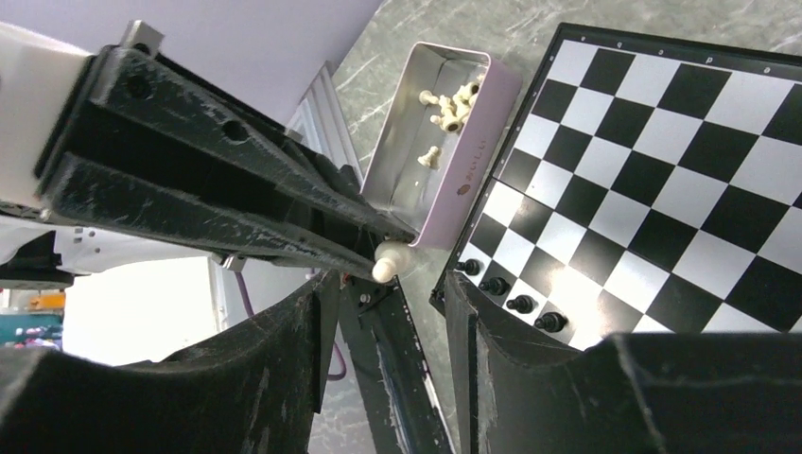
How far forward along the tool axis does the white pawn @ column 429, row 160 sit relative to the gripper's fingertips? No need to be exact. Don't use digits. two hundred sixty-five millimetres
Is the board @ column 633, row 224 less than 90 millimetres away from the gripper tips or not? no
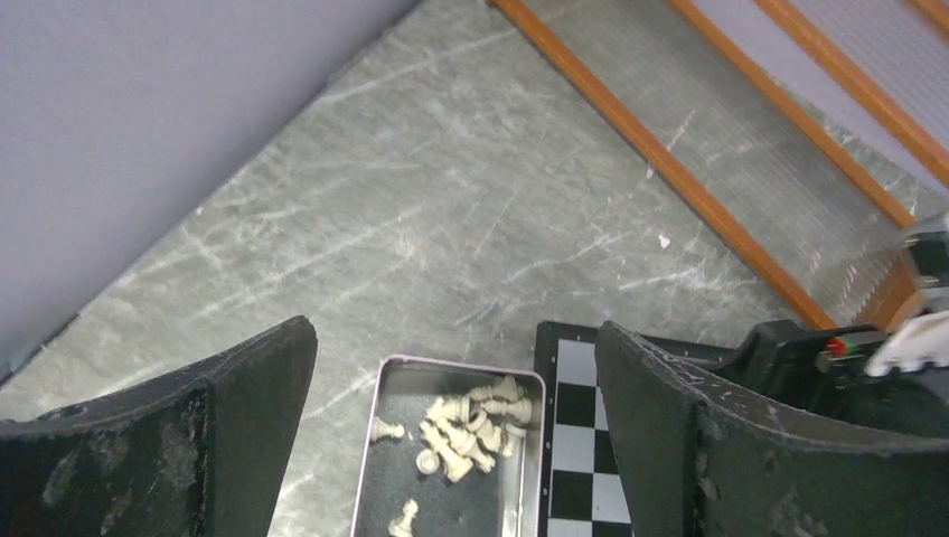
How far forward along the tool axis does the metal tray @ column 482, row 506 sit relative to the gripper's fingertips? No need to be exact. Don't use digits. seven millimetres
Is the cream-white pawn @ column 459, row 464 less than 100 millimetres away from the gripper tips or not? no
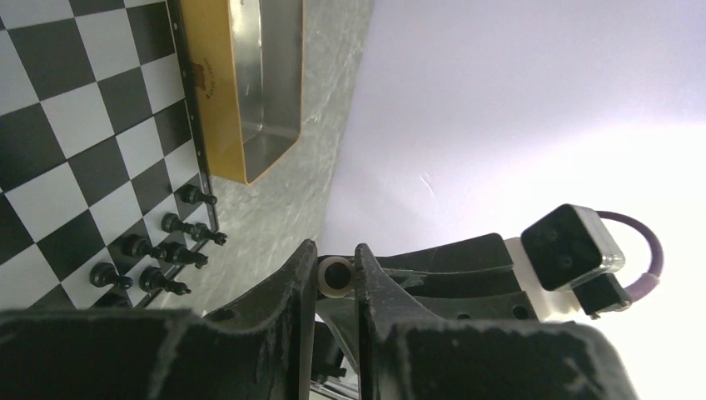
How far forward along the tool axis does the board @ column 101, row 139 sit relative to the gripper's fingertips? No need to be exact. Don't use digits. seventy-five millimetres
